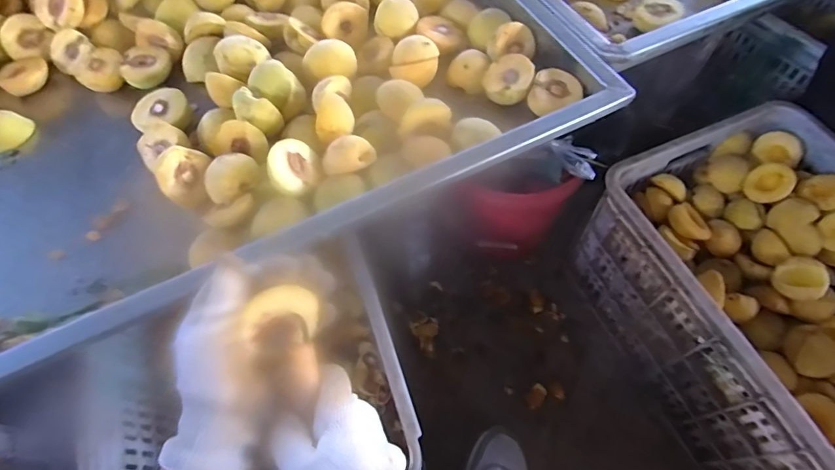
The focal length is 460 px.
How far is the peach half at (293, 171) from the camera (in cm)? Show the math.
Opposite edges: (293, 138), (293, 196)
Real span ≈ 6.1 cm
Apparent span = 196 - 138 = 58 px
Depth = focal length · real span / apparent span = 460 · 6.1 / 58 = 48.4 cm
